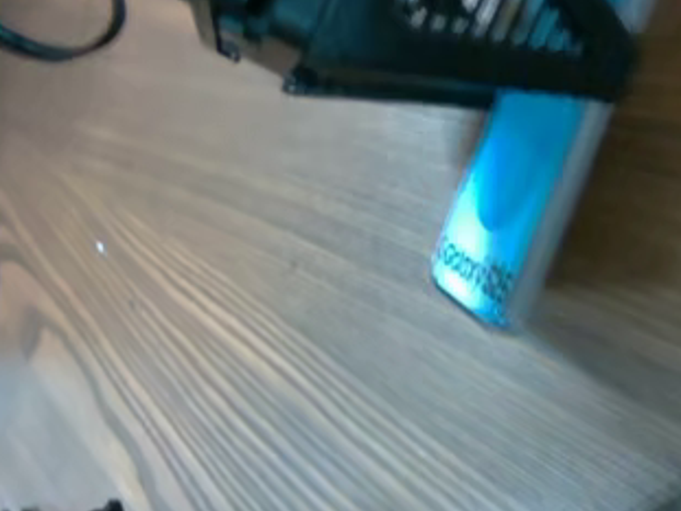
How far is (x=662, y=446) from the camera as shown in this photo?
0.188 m

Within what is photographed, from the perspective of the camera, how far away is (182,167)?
0.420m

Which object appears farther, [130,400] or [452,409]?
[130,400]

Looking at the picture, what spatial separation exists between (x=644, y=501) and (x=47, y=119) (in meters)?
0.557

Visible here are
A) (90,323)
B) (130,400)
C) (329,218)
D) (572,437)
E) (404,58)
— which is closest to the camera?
(404,58)

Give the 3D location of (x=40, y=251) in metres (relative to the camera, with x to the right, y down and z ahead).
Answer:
(-0.229, -0.003, 0.575)

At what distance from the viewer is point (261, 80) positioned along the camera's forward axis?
0.370m

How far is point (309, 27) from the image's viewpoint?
143mm

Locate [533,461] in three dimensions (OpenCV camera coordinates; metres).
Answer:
(0.061, 0.066, 0.218)

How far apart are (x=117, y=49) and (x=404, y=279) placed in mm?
340

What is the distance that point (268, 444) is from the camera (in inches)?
12.74

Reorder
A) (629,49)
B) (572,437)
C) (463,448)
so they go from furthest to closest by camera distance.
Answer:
(463,448), (572,437), (629,49)

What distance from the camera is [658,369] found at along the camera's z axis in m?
0.193

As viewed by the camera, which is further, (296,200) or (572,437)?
(296,200)

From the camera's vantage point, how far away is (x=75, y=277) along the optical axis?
515 mm

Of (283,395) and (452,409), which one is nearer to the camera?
(452,409)

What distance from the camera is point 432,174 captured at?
27.1 cm

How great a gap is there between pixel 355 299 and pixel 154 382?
0.170 meters

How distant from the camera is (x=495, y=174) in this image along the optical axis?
205mm

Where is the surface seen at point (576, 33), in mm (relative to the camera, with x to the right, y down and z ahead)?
(58, -54, 170)

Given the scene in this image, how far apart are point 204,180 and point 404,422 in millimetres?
197

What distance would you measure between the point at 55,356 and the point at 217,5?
1.411ft

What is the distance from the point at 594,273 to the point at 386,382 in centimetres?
9.6
